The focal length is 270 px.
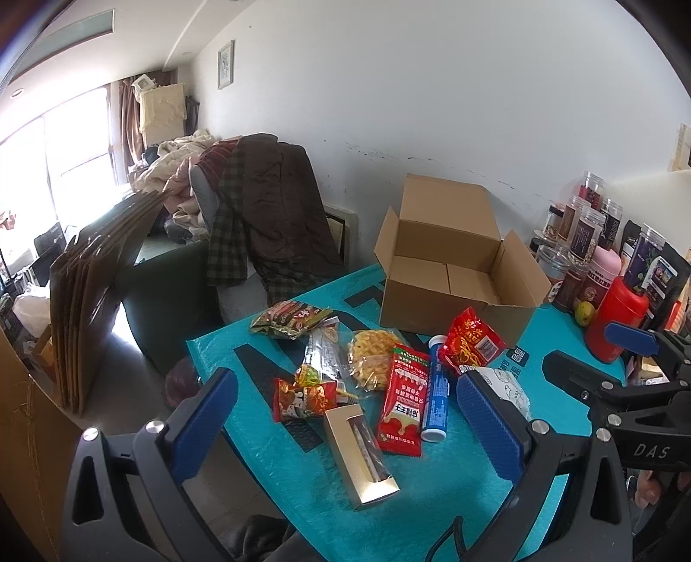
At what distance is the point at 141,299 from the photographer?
2.521 feet

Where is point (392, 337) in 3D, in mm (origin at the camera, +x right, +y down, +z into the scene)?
(63, 59, 343)

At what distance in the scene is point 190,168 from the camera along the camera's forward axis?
64.3 cm

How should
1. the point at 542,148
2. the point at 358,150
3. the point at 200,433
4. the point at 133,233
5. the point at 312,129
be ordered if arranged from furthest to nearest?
the point at 312,129 → the point at 358,150 → the point at 133,233 → the point at 542,148 → the point at 200,433

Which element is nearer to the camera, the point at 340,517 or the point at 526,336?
the point at 340,517

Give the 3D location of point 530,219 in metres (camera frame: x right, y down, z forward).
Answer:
(0.499, -0.197, 0.568)

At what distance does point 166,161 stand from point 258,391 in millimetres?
1830

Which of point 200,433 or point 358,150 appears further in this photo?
point 358,150

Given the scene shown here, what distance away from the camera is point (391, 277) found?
0.506m

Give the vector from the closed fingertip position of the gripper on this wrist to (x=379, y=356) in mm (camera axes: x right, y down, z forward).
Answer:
(42, 41, 176)

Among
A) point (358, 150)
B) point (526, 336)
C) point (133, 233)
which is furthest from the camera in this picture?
point (358, 150)

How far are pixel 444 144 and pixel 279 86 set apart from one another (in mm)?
953

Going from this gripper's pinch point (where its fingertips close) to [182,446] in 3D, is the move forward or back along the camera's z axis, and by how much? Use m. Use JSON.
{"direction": "back", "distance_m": 0.071}

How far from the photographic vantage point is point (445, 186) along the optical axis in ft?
2.061

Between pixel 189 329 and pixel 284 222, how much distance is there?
591mm

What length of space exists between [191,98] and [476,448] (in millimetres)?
3262

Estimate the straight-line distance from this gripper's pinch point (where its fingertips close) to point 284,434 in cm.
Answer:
18.2

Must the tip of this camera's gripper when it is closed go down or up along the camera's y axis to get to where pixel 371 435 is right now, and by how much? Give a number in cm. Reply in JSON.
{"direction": "down", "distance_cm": 9.8}

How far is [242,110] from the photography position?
135.4cm

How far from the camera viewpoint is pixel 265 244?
2.769ft

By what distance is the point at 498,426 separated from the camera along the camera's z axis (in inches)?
2.74

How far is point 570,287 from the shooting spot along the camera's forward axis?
0.411 metres

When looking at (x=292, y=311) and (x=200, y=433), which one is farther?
(x=292, y=311)

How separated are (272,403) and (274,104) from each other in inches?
56.13

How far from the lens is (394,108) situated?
71.1cm

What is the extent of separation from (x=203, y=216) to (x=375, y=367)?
725mm

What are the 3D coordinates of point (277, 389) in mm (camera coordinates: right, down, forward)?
(-72, 104, 264)
